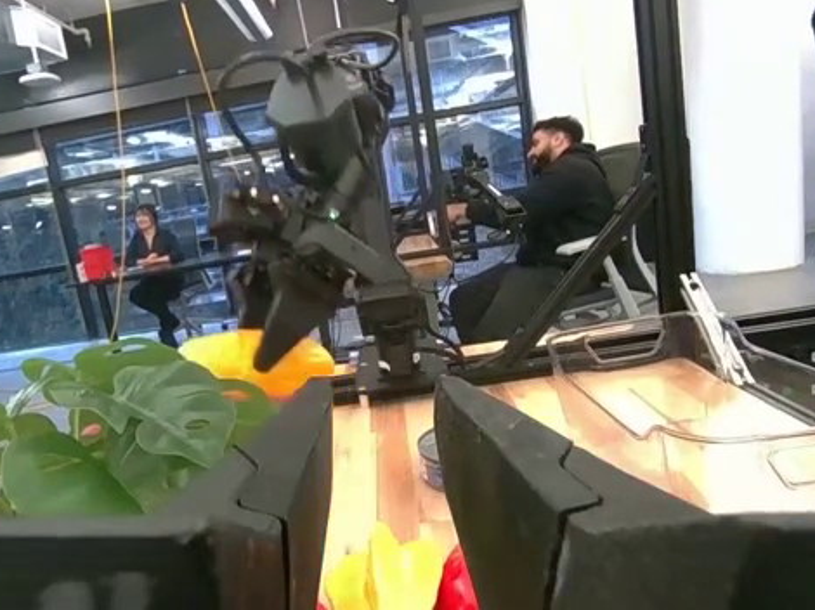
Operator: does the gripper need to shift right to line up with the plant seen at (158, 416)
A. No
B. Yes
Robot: A
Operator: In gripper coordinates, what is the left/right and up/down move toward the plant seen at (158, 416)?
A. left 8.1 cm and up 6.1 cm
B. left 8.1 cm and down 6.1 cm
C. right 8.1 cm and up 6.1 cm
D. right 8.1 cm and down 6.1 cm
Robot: B
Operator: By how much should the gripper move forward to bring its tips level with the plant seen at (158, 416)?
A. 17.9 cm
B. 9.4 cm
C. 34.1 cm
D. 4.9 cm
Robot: B
